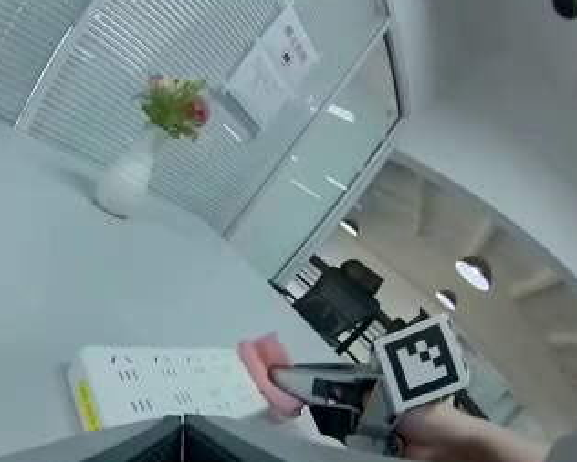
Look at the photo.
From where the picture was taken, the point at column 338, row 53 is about 4.8 feet away.
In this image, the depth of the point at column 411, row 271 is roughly 17.7 feet.
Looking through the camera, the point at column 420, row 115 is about 8.7 feet away.
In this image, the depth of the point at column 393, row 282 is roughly 18.4 feet.
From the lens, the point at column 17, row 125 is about 1.7 feet away.
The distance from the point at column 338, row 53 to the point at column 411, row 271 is 15.5 feet.
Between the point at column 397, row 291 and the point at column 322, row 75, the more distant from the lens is the point at column 397, row 291.
